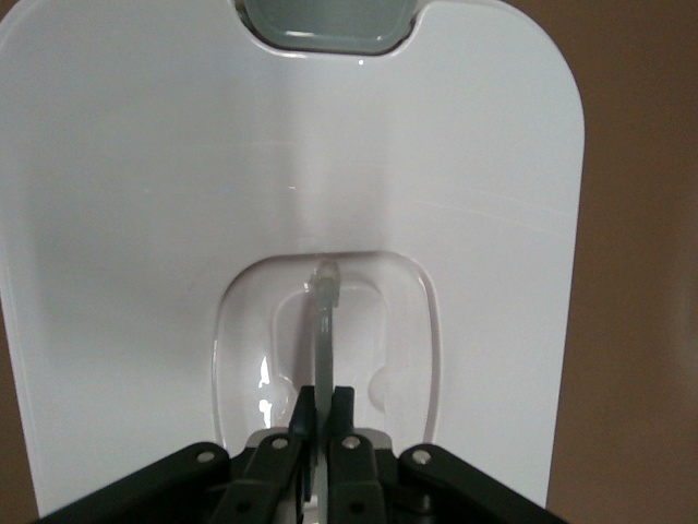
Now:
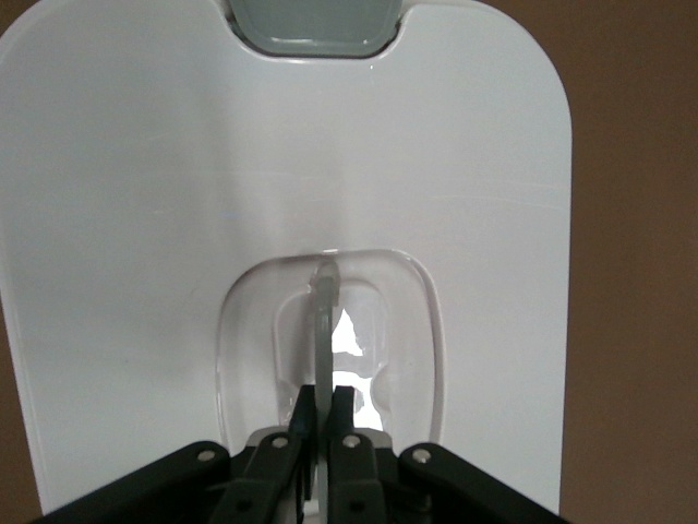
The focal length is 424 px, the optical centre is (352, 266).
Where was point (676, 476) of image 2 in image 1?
[628, 498]
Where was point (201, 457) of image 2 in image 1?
on the gripper
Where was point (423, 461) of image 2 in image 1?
on the gripper
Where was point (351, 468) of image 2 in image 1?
on the gripper
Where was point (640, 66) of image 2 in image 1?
[628, 131]
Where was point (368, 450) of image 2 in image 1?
on the gripper
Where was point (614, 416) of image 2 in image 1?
[573, 438]
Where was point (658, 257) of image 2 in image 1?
[629, 302]
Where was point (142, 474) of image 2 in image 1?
on the gripper
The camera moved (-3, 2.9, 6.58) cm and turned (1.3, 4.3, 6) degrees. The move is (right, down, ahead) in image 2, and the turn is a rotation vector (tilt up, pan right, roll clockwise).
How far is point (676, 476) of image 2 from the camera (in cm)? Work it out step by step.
In image 1: (628, 498)
Lens distortion: small
With the camera's turn undone = (628, 498) rotated by (-1.3, -4.3, -6) degrees = (610, 472)
Shift in x = 610 − 676 = -66 px
Pixels from centre = 610 − 352 = 258 px
Depth = (focal length × move right − pixels from centre × move ahead) / shift = (424 × (-3) − 258 × 6.58) / (-66) = (-1272 − 1697.64) / (-66) = -2969.64 / (-66) = 45.0 cm
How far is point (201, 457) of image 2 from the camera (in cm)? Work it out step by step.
In image 1: it moves with the camera, so can't triangulate
Estimated depth ≈ 11.0 cm
